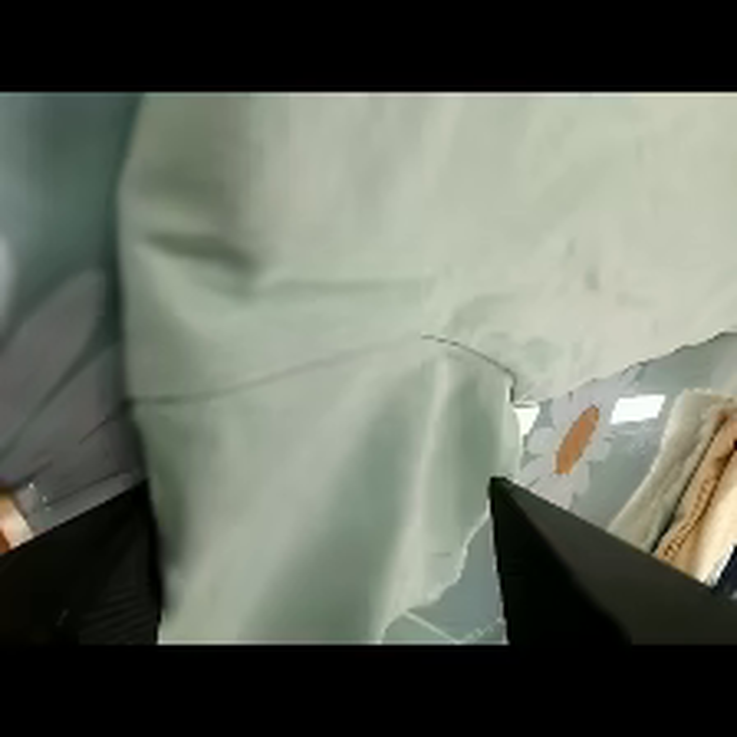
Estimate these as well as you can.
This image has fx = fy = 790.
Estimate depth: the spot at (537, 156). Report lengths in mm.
252 millimeters.

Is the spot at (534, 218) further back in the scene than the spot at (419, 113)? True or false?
True.

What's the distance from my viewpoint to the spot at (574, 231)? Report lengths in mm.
294 millimeters.

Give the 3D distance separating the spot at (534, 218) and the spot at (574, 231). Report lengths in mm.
34 millimeters.

